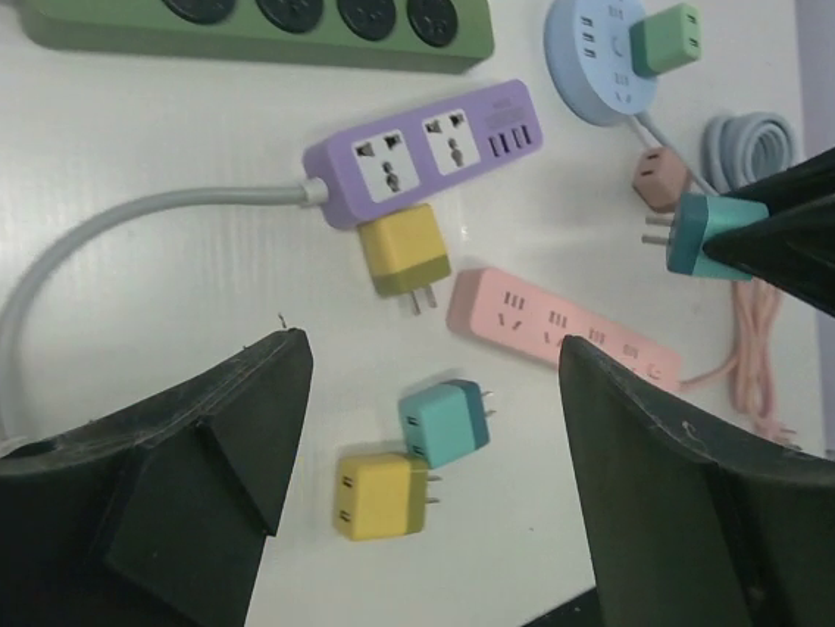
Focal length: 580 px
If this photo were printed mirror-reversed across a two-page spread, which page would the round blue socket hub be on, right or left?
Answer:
left
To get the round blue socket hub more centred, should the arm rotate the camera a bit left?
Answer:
no
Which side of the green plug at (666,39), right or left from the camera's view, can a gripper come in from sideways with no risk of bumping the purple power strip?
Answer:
right
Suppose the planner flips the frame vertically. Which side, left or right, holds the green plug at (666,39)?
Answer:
right
